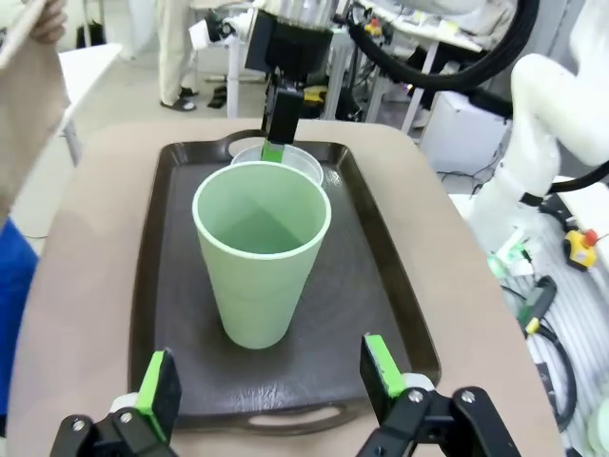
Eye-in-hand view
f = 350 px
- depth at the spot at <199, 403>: 277 mm.
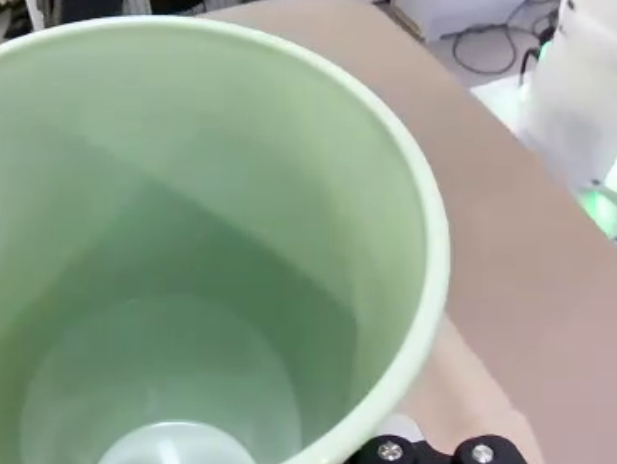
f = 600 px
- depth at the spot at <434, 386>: 273 mm.
